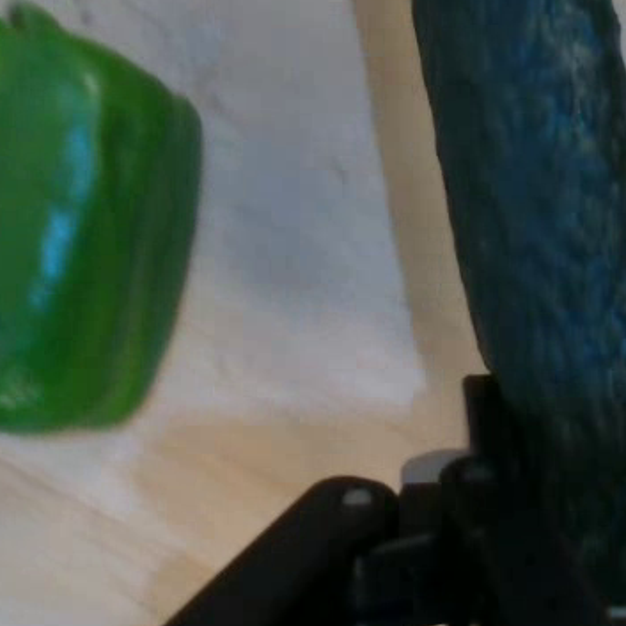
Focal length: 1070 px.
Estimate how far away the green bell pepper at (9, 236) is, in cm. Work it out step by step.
Physical size ≈ 9.3 cm
Edges: (0, 430), (22, 2)
Size in pixels = √((22 − 0)² + (430 − 2)²) = 429 px
Distance from the camera = focal length × physical size / size in pixels = 1070 × 9.3 / 429 = 23.2 cm
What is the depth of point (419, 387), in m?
0.266
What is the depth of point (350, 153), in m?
0.273
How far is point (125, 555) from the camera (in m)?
0.267
